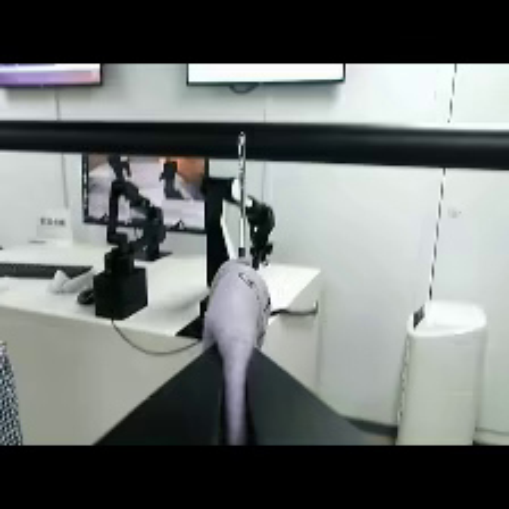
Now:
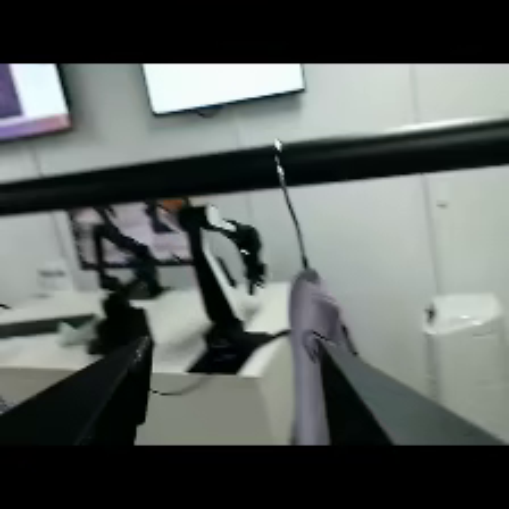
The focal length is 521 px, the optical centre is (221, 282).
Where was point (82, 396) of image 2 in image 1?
on the gripper
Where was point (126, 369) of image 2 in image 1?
on the gripper
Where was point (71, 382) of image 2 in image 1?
on the gripper
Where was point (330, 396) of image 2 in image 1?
on the gripper
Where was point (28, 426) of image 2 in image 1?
on the gripper
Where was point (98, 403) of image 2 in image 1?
on the gripper
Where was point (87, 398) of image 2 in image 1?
on the gripper
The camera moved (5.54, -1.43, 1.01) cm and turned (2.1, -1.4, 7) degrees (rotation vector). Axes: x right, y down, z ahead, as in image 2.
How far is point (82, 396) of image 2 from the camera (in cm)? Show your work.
Same point in image 1: it moves with the camera, so can't triangulate
Estimated depth: about 14.4 cm
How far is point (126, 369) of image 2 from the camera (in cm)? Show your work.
Same point in image 1: it moves with the camera, so can't triangulate
Estimated depth: about 17.0 cm
